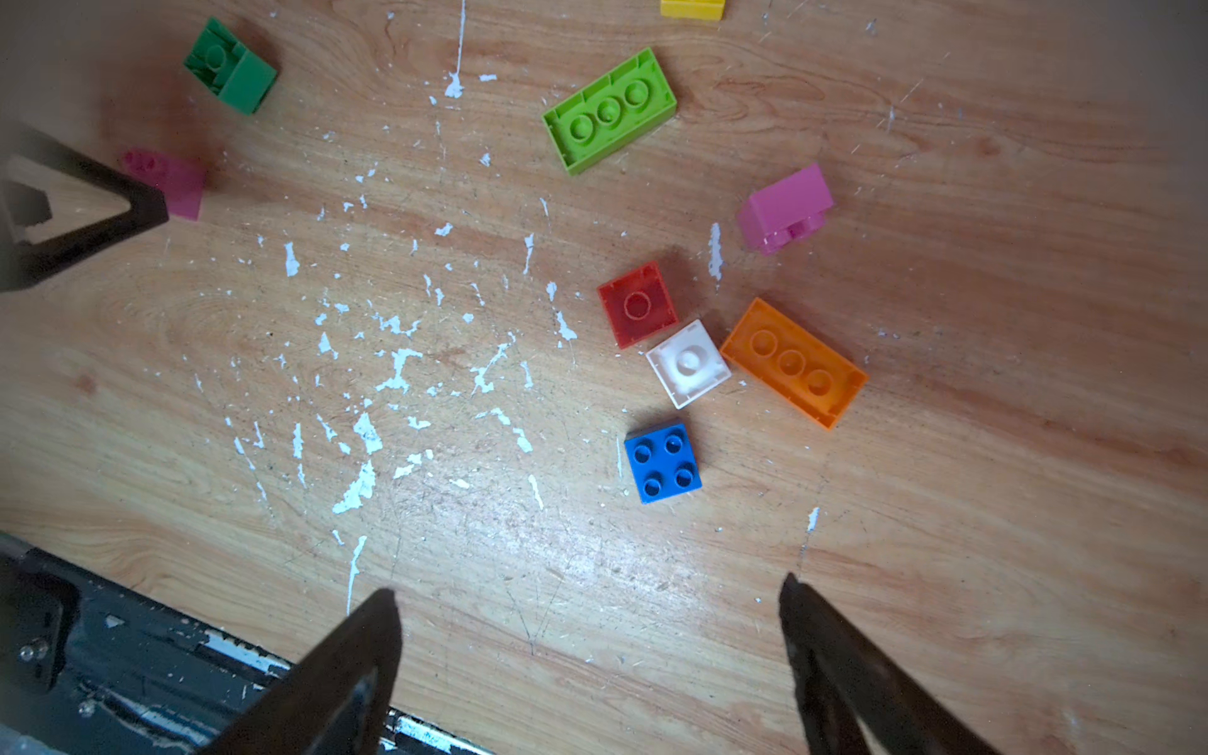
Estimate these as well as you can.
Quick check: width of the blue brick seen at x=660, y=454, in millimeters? 32 mm
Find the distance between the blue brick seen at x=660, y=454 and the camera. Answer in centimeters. 21.4 cm, roughly.
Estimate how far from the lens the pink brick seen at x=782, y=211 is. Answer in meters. The camera is 0.191 m from the pink brick seen at x=782, y=211.
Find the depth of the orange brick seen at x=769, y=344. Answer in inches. The orange brick seen at x=769, y=344 sits about 8.4 in away.
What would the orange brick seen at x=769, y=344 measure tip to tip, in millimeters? Maybe 65 mm.
